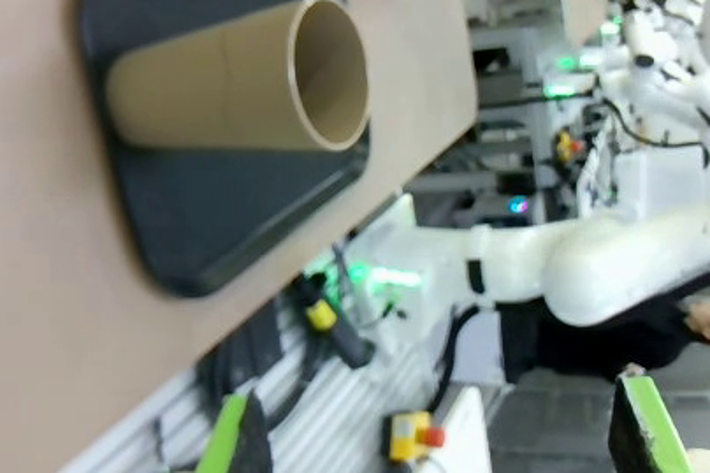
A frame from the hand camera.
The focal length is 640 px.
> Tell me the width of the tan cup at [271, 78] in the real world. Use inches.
2.8 in
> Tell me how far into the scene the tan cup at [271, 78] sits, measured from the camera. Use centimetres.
31.5 cm
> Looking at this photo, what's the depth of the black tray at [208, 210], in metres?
0.480 m
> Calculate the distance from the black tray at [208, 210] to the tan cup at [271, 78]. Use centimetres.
19.8 cm
